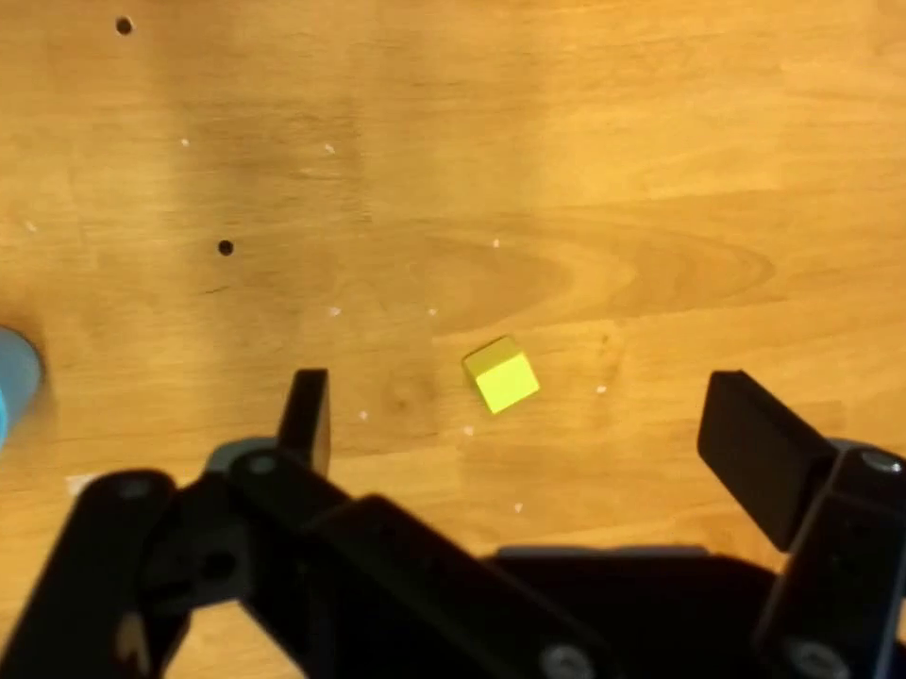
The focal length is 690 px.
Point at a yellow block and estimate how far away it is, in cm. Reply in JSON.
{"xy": [496, 364], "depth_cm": 44.5}
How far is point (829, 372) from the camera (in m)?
0.494
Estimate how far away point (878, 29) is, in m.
0.446
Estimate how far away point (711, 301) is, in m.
0.472
